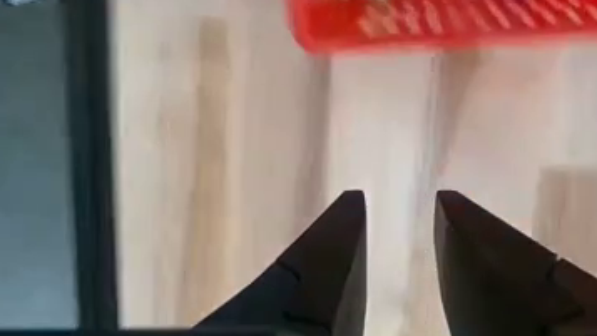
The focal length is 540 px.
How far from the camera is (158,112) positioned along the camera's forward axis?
0.242 metres

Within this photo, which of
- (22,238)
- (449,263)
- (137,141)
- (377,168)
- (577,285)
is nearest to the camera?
(577,285)

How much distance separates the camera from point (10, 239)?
51.58 inches

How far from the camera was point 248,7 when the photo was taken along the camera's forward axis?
0.220 metres

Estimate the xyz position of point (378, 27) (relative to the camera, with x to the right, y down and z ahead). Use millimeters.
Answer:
(25, -44, 166)

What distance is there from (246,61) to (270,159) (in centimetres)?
4.3

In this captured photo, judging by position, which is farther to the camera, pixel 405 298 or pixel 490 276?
pixel 405 298

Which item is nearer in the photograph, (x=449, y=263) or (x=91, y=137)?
(x=449, y=263)

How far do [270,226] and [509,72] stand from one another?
121mm

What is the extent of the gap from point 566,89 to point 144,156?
18.0 centimetres

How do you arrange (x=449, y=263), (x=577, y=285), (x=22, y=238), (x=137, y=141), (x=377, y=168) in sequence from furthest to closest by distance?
(x=22, y=238) → (x=137, y=141) → (x=377, y=168) → (x=449, y=263) → (x=577, y=285)

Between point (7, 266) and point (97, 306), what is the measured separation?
3.970ft

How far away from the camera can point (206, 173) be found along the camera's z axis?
24.5 centimetres

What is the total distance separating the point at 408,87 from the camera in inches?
8.48

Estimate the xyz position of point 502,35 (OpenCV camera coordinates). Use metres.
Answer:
(0.059, -0.038, 0.150)

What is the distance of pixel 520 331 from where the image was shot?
6.4 cm

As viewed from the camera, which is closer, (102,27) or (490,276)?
(490,276)

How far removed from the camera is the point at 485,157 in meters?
0.217

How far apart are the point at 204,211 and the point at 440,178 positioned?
10.5 cm

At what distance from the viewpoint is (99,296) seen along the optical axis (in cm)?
27.6

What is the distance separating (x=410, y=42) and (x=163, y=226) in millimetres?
152

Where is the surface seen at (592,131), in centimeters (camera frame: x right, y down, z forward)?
(11.7, -1.4, 20.4)

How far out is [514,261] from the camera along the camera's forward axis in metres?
0.072
